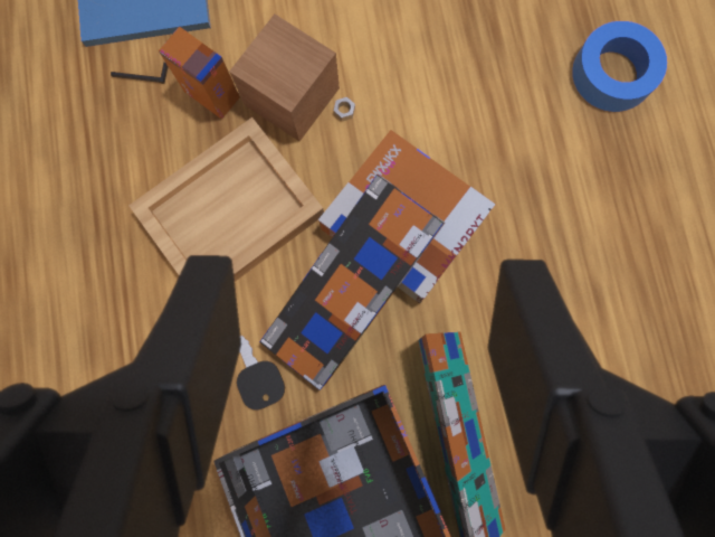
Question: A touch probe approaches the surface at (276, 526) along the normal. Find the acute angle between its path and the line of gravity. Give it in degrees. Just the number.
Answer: 0

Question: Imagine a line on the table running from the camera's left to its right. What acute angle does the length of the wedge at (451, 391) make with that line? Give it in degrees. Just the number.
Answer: 79

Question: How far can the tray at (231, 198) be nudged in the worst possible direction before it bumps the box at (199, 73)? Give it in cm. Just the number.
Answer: 1.9

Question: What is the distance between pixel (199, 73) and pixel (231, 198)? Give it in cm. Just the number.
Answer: 7.9

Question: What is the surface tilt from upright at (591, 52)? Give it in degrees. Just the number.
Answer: 90

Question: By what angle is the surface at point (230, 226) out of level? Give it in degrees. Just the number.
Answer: 0

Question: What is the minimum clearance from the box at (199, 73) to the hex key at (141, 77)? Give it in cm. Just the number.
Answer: 1.5

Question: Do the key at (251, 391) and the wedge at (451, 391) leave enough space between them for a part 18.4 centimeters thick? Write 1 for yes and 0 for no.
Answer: 0

